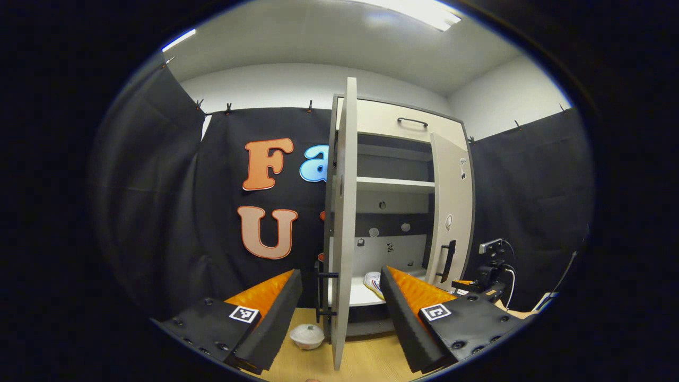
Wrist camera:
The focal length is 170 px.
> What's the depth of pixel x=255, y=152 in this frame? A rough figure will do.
0.79 meters or so.
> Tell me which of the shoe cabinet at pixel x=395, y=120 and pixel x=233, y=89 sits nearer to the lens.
The shoe cabinet at pixel x=395, y=120 is closest.
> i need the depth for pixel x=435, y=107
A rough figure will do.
About 1.72 meters from the camera.
